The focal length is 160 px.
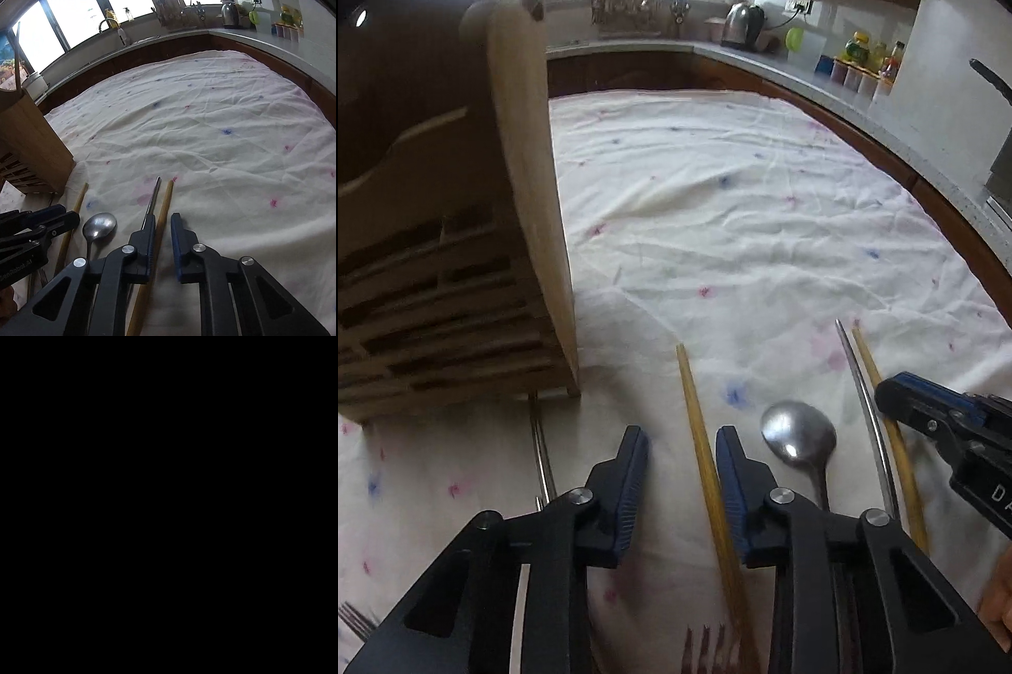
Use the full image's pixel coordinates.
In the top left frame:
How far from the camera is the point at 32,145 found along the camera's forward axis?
0.14 m

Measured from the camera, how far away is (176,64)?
0.36 metres

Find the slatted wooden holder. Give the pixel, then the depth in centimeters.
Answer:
(29, 145), 13.2 centimeters

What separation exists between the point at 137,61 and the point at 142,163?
1098 millimetres

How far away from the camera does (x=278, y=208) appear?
10.2 cm

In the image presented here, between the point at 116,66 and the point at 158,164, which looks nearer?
the point at 158,164

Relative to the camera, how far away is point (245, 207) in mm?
112

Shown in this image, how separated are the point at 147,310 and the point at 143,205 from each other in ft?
0.30

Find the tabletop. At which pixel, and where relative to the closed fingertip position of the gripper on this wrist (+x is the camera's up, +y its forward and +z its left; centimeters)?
(210,129), offset (8.8, 4.8, -5.3)

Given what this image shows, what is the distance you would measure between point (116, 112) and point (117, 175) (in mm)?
154

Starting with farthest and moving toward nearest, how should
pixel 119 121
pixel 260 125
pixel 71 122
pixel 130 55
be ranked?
1. pixel 130 55
2. pixel 71 122
3. pixel 119 121
4. pixel 260 125

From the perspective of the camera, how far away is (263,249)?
0.286 feet

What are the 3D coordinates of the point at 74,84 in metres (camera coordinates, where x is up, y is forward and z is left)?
(0.696, 0.999, 0.746)

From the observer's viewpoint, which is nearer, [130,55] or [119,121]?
[119,121]

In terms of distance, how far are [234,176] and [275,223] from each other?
55mm

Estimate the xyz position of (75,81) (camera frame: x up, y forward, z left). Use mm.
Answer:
(711, 982, 729)

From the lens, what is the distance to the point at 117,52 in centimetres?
86.2

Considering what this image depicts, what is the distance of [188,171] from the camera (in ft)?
0.49

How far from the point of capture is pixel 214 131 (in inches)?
6.78
